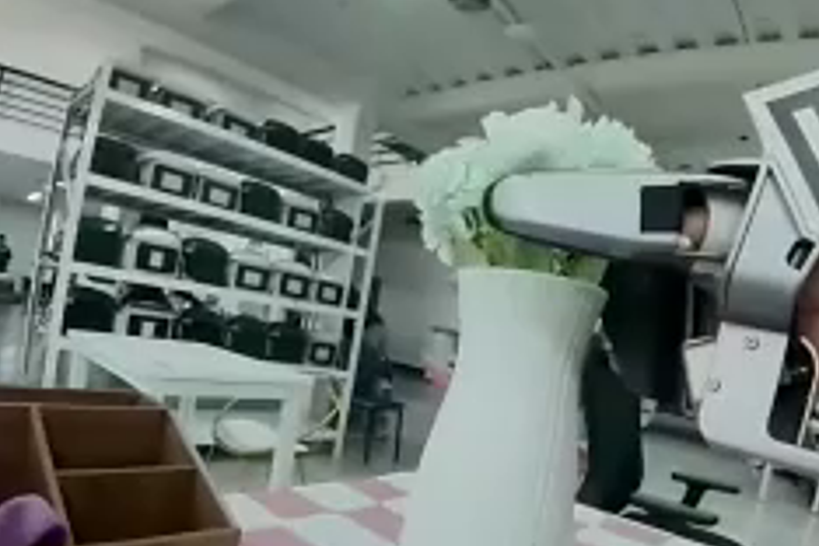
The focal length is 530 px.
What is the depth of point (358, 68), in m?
3.845
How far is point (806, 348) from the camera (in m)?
0.173
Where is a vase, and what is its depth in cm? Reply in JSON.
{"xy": [495, 491], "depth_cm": 23.5}
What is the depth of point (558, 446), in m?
0.242
